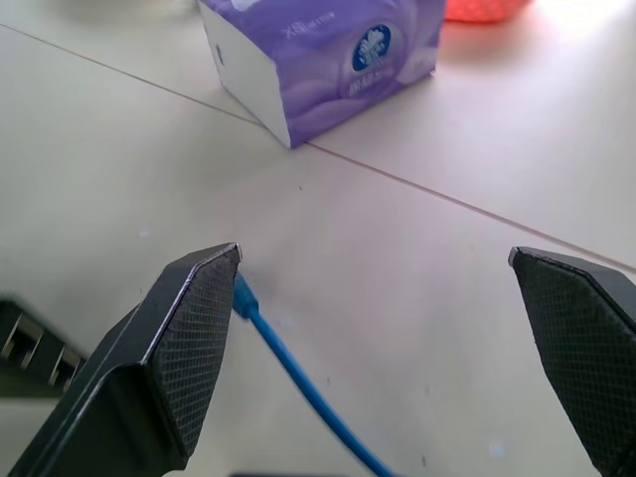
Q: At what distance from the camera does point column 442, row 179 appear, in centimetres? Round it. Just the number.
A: 21
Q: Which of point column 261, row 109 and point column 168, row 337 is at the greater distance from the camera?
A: point column 261, row 109
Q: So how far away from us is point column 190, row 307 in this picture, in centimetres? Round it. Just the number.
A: 7
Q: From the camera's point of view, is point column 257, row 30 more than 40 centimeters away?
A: No
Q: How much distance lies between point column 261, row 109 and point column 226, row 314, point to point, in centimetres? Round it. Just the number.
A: 19
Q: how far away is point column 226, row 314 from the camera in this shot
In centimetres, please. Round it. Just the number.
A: 9
